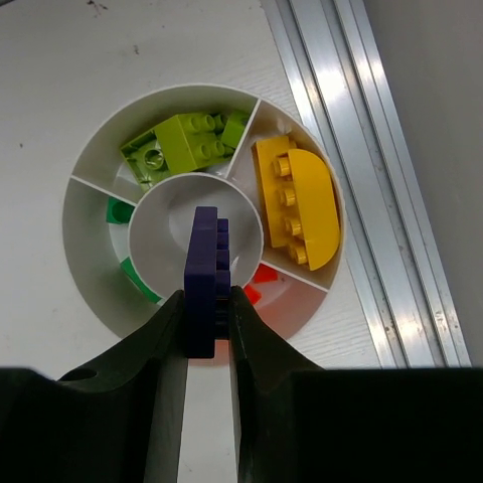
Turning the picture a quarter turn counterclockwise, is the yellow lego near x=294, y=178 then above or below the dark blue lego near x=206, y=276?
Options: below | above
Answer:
above
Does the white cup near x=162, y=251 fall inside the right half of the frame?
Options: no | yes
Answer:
no
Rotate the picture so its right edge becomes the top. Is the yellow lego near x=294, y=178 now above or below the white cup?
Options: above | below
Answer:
above
